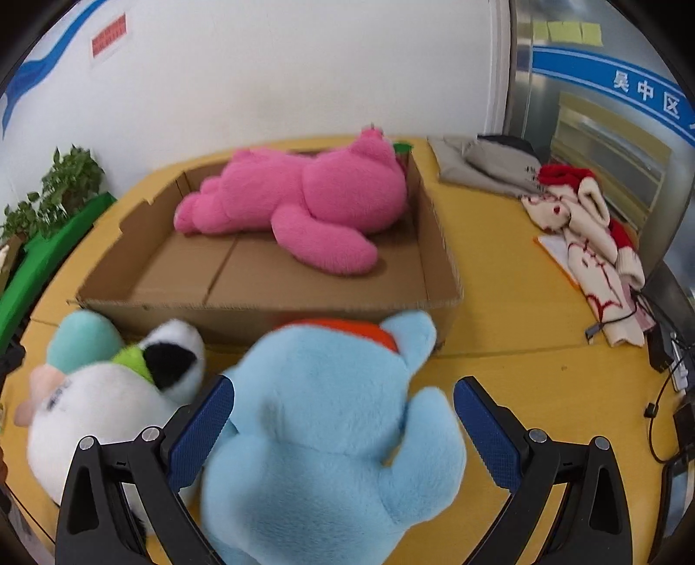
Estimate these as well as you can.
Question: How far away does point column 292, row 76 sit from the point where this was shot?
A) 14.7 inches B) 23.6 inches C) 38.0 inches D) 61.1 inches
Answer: B

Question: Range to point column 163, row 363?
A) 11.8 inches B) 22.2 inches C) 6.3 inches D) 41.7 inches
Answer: C

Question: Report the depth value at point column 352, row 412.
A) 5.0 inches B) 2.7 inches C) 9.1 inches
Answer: A

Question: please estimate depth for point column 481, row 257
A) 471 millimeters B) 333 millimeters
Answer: B

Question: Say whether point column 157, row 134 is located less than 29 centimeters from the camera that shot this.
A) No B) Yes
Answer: A

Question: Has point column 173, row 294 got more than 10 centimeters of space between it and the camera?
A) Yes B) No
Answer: A

